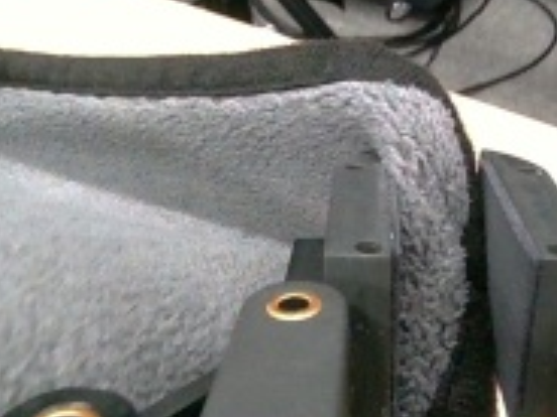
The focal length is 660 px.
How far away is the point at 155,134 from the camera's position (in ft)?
0.483

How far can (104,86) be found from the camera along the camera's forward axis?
0.161 metres

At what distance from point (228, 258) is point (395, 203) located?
0.162 feet

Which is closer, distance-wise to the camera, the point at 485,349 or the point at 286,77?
the point at 485,349

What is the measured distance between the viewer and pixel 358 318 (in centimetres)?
7.8

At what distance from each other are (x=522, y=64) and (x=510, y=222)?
1448mm

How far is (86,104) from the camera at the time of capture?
0.164 meters

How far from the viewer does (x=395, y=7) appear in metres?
1.569

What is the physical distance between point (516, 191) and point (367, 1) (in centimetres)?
161.7

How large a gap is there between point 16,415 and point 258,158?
76 mm

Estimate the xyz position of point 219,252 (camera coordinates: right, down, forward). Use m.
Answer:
(-0.011, 0.009, 0.136)

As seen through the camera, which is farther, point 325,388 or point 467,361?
point 467,361

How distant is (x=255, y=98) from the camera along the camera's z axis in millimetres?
127

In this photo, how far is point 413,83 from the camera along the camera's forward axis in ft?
0.352

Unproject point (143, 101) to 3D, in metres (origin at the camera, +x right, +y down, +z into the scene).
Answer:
(-0.028, -0.023, 0.148)

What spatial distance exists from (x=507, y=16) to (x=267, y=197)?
159.2cm

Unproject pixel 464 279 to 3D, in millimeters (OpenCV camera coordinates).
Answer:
(27, 11, 94)

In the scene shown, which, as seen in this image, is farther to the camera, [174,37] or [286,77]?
[174,37]

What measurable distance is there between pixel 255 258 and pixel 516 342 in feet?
0.202

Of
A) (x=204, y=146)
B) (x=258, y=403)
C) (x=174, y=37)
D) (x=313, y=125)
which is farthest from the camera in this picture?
(x=174, y=37)

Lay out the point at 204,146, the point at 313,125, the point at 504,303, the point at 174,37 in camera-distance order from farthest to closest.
the point at 174,37 → the point at 204,146 → the point at 313,125 → the point at 504,303

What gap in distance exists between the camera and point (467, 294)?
0.094 m

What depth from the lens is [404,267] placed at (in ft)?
0.305
